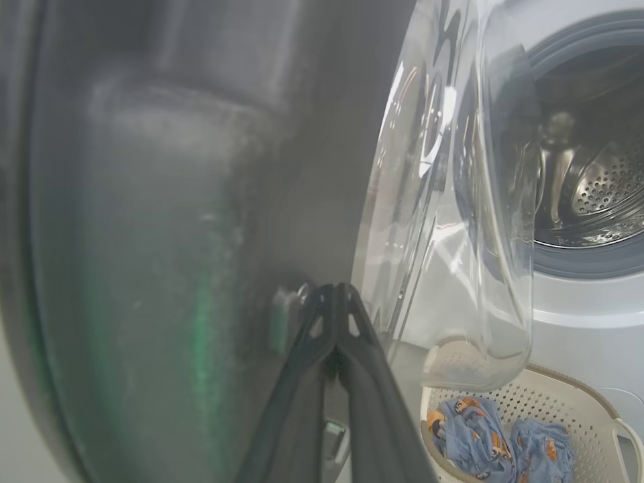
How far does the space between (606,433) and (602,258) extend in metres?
0.26

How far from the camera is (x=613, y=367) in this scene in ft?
1.58

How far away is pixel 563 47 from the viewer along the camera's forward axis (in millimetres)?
346

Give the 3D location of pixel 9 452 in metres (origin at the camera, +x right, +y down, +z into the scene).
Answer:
(-0.441, 0.298, 0.477)

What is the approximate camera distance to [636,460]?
15.47 inches

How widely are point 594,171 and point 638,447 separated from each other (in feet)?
1.20

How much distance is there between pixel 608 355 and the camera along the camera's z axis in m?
0.47

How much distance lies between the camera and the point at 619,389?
0.49 m

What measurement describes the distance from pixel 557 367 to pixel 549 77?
1.466 ft

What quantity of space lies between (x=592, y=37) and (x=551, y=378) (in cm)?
49.2

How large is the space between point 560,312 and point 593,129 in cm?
27.3

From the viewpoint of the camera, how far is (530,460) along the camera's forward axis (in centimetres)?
44.8

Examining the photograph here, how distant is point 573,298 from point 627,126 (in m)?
0.25

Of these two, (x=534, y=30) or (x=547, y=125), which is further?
(x=547, y=125)

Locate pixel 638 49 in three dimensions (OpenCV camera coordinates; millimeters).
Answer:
(334, -204, 313)

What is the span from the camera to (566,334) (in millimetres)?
490

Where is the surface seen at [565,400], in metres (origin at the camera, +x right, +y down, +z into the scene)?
(0.393, 0.258, 0.512)

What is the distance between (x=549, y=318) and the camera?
1.632 ft

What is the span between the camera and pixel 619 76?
34.1cm
